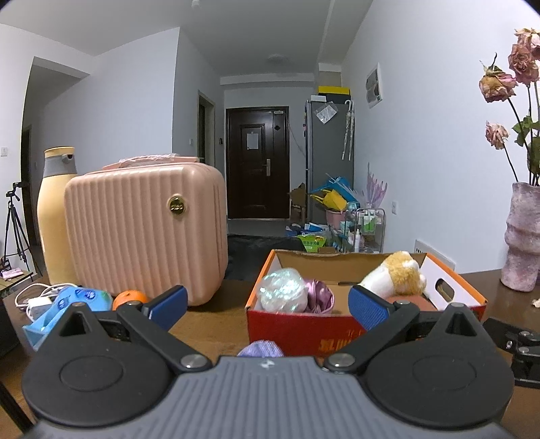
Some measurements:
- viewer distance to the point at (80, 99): 232.0 centimeters
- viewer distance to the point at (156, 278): 38.0 centimeters
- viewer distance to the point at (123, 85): 227.9 centimeters
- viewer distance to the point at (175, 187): 34.6 centimeters
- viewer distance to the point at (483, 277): 44.5 centimeters
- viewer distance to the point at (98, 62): 220.8 centimeters
